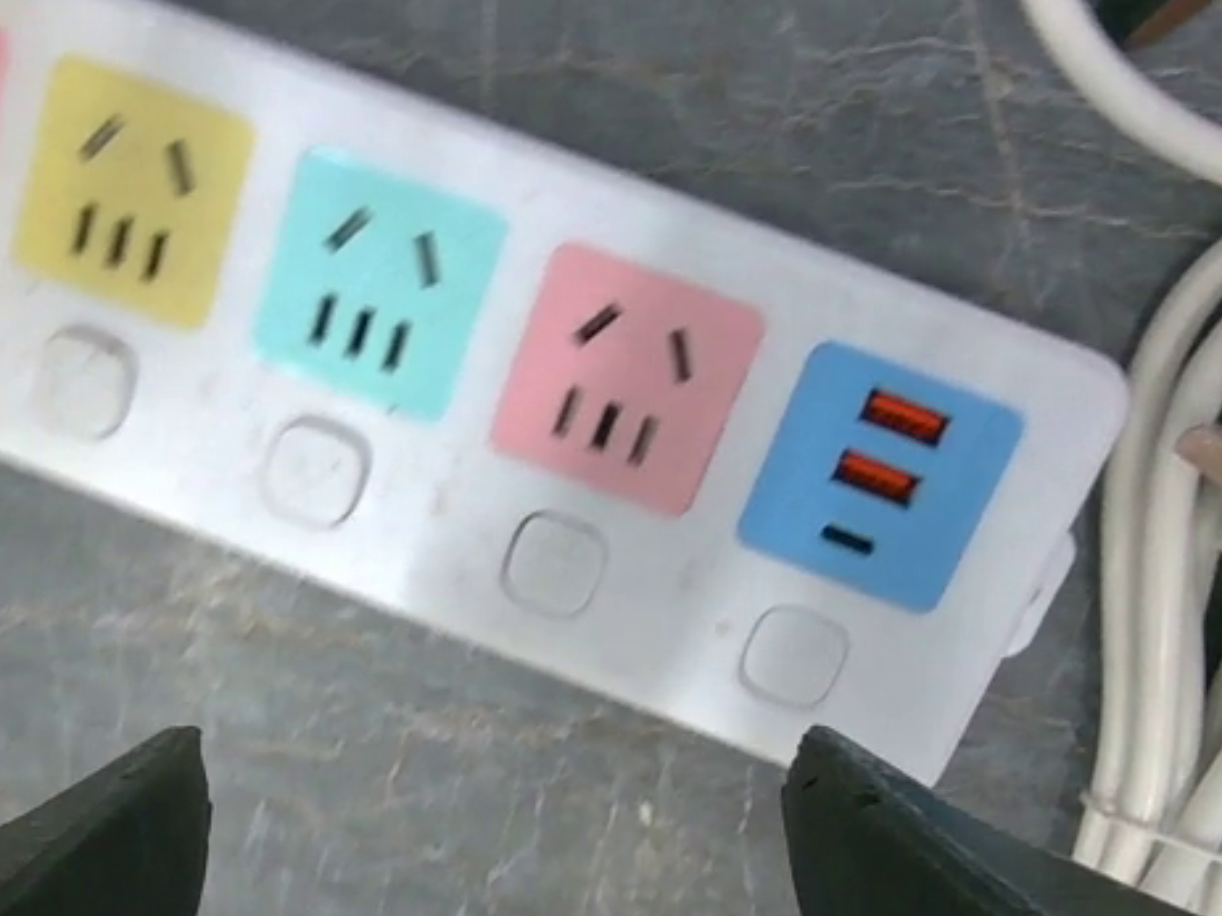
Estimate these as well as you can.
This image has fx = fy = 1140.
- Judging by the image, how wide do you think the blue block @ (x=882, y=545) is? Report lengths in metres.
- The real-world width of the blue block @ (x=882, y=545) is close to 0.033 metres.
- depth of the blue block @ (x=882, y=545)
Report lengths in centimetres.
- The blue block @ (x=882, y=545) is at a depth of 17.9 centimetres.
